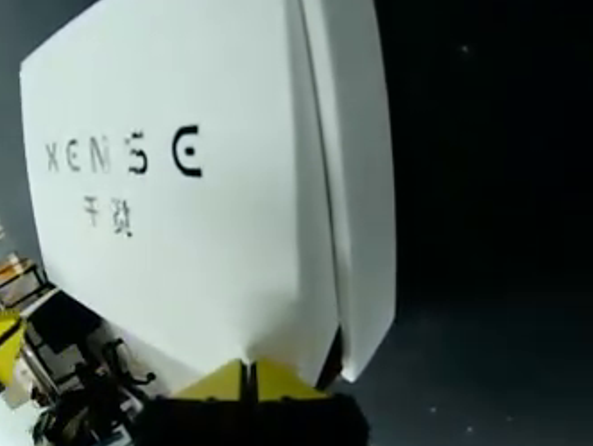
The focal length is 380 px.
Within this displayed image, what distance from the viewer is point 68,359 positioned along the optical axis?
9.141ft

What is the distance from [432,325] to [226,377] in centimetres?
8.9

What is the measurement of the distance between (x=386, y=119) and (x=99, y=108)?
10.2 cm

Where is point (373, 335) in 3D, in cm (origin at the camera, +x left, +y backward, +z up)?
(-2.8, -12.7, -3.9)

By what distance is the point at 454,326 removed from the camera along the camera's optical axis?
0.14m

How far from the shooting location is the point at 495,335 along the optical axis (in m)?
0.13

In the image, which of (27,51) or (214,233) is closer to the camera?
(214,233)

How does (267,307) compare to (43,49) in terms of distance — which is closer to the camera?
(267,307)

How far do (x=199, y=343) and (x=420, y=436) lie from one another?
136 millimetres

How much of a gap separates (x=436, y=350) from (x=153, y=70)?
0.15m

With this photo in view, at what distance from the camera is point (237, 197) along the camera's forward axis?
95 millimetres

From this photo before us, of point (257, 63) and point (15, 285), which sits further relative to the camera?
point (15, 285)

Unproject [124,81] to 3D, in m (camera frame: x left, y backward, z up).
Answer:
(0.056, -0.109, 0.047)

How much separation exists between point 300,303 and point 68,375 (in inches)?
131.91

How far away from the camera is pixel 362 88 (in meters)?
0.10

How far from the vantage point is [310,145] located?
8.7 centimetres

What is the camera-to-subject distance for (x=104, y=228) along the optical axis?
0.14 meters

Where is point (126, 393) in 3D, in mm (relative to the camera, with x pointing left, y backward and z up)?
(1385, -2687, -1450)

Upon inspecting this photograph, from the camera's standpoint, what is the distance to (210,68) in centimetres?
8.9

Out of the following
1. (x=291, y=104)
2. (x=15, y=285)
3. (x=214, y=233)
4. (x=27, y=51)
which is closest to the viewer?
(x=291, y=104)

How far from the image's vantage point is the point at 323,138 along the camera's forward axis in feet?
0.29

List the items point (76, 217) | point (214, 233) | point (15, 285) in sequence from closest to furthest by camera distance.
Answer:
point (214, 233) → point (76, 217) → point (15, 285)

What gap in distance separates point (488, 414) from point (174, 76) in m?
0.19
